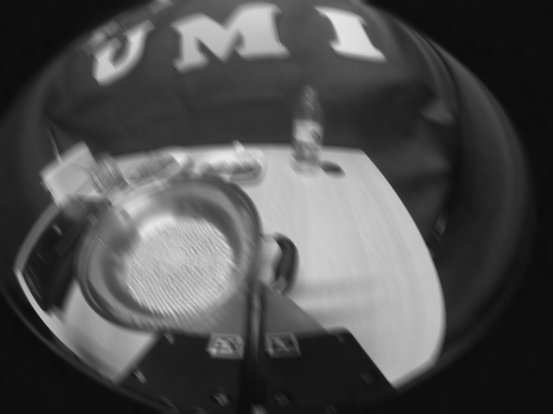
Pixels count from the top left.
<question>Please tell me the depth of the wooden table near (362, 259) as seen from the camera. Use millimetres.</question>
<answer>248 mm</answer>
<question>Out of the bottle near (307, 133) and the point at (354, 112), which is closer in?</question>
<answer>the bottle near (307, 133)</answer>
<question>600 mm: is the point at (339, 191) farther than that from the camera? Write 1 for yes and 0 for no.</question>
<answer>0</answer>
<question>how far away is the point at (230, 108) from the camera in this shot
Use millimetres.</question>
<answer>489 mm</answer>
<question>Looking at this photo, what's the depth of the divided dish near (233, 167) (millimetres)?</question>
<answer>448 mm</answer>
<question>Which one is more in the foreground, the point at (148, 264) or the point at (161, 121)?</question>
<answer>the point at (148, 264)</answer>
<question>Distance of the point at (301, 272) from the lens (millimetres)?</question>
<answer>235 mm</answer>
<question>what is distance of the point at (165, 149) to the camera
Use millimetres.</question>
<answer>578 mm</answer>
